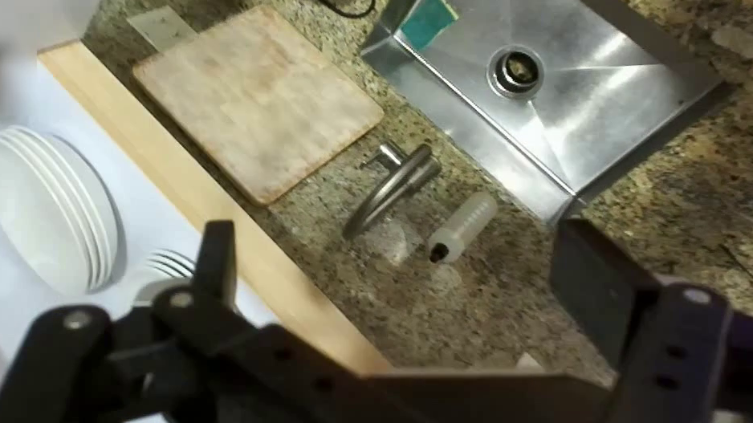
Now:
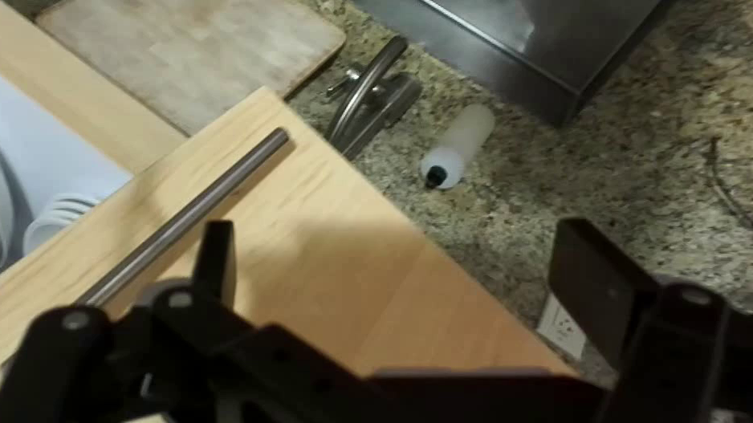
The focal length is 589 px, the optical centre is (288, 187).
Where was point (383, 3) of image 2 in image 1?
[420, 91]
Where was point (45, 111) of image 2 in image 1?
[161, 192]
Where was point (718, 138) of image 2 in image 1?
[675, 263]
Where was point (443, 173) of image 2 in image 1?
[446, 250]
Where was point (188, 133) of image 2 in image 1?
[242, 186]
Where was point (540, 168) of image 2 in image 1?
[530, 255]
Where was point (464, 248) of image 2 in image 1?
[453, 313]
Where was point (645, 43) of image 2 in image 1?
[628, 177]
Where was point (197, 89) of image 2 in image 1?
[255, 148]
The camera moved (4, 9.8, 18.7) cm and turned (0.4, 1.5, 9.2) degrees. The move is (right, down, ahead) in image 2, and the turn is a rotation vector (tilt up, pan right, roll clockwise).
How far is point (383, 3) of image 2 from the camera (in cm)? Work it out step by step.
Match in image 1: (420, 91)
Lens distortion: small
With the camera's turn undone = (420, 91) rotated by (-0.4, -1.5, -9.2) degrees = (387, 77)
Disparity in y = 77 − 3 = 74 px
Pixels from centre = 77 − 187 = -110 px
Depth = (focal length × move down − pixels from centre × move ahead) ÷ disparity = (589 × 9.8 − (-110) × 18.7) ÷ 74 = (5772.2 − (-2057)) ÷ 74 = 7829.2 ÷ 74 = 105.8 cm
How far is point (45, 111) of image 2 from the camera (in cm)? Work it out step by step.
Match in image 1: (161, 192)
Lens distortion: small
With the camera's turn undone = (161, 192) rotated by (-0.4, -1.5, -9.2) degrees = (148, 218)
Disparity in y = 218 − 111 = 107 px
Pixels from centre = 218 − 187 = 31 px
Depth = (focal length × move down − pixels from centre × move ahead) ÷ disparity = (589 × 9.8 − 31 × 18.7) ÷ 107 = (5772.2 − 579.7) ÷ 107 = 5192.5 ÷ 107 = 48.5 cm
